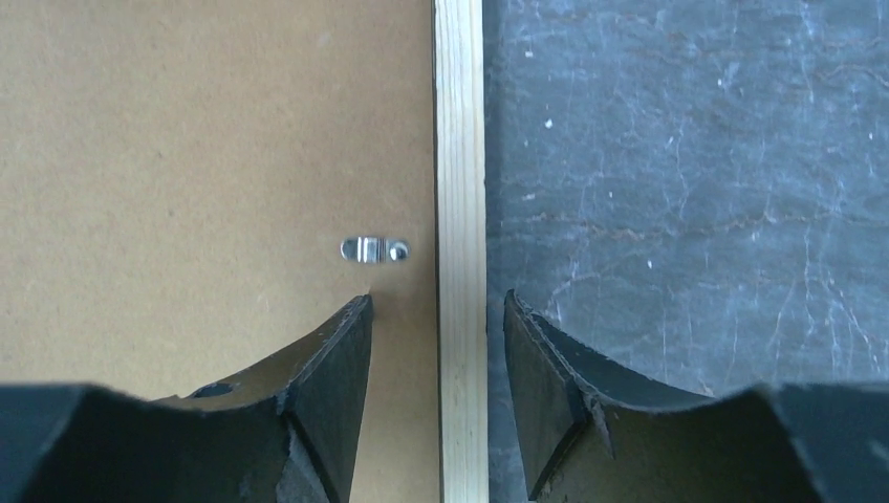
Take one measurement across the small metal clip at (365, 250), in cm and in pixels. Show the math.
Physical size ~ 2.4 cm
Edge pixels: (341, 250), (409, 250)
Size in the image = 409 - 341 = 68 px
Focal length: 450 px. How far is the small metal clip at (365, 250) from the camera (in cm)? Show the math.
Distance from the camera = focal length * physical size / size in the image = 450 * 2.4 / 68 = 15.9 cm
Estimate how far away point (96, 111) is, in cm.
15.5
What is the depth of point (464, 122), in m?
0.157
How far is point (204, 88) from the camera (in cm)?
15.6
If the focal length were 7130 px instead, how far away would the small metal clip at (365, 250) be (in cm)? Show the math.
Distance from the camera = focal length * physical size / size in the image = 7130 * 2.4 / 68 = 251.6 cm
